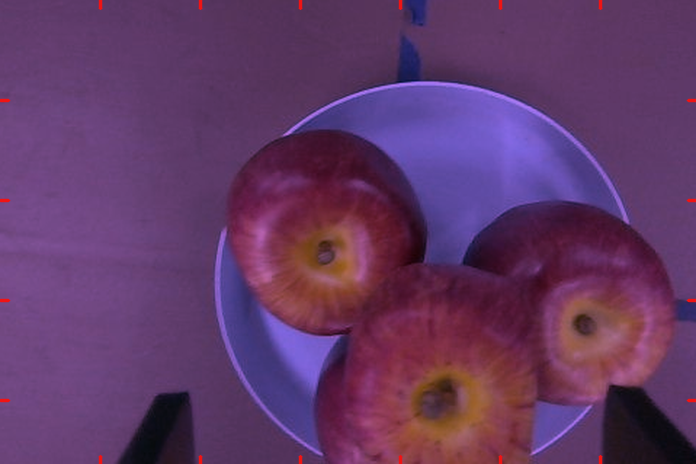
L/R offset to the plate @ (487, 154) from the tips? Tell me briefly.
Probably 0.05 m right.

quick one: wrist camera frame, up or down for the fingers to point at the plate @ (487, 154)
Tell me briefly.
Direction: up.

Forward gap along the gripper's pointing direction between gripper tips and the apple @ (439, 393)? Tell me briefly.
Something like 0.04 m.

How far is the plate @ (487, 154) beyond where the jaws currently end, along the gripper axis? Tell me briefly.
That'd be 0.14 m.

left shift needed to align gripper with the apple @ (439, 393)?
no

